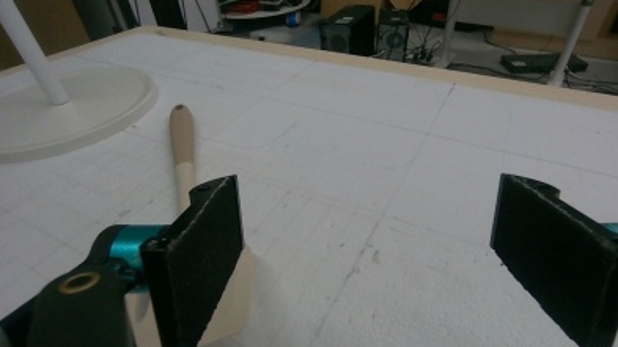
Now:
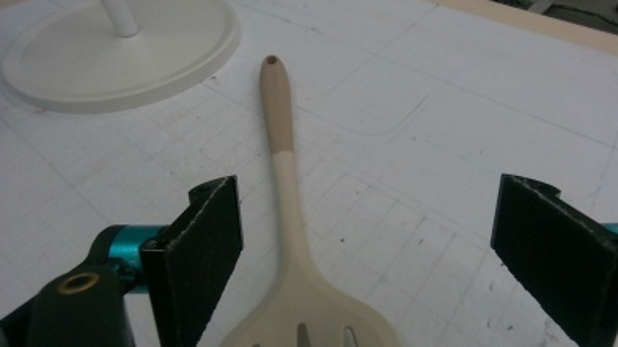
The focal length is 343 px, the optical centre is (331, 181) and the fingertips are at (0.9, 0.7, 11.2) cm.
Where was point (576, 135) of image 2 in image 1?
[403, 130]
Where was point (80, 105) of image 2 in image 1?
[16, 155]
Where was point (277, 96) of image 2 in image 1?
[181, 129]
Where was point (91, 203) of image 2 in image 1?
[25, 219]
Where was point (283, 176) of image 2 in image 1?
[182, 180]
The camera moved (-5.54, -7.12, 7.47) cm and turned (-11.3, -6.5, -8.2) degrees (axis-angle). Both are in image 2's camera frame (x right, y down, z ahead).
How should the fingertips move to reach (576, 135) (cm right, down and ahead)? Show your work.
Same point in image 1: (403, 130)
Lens distortion: small
Without the rotation = (403, 130) rotated by (11.3, 6.5, 8.2) degrees = (462, 70)
Parallax in x = 462 - 576 = -114 px
Pixels from centre = 462 - 331 = 131 px
Depth = (focal length * move right - pixels from centre * move ahead) / parallax = (343 * (-5.54) - 131 * 7.47) / (-114) = (-1900.22 - 978.57) / (-114) = -2878.79 / (-114) = 25.3 cm
Right of the camera ~ 18.3 cm
Down from the camera ~ -3.4 cm
Offset = (right, down, depth) - fingertips = (18.3, -3.4, 25.3) - (0.9, 0.7, 11.2) = (17.4, -4.1, 14.1) cm
Between the fingers? no
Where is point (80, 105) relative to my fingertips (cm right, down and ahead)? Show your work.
Same point in image 1: (16, 155)
Lens distortion: small
Without the rotation = (16, 155) rotated by (11.3, 6.5, 8.2) degrees = (80, 50)
Parallax in y = 50 - 105 = -55 px
Pixels from centre = 50 - 181 = -131 px
Depth = (focal length * move down - pixels from centre * move ahead) / parallax = (343 * (-7.12) - (-131) * 7.47) / (-55) = (-2442.16 - (-978.57)) / (-55) = -1463.59 / (-55) = 26.6 cm
Right of the camera ~ -19.7 cm
Down from the camera ~ -5.9 cm
Offset = (right, down, depth) - fingertips = (-19.7, -5.9, 26.6) - (0.9, 0.7, 11.2) = (-20.6, -6.6, 15.4) cm
Between the fingers? no
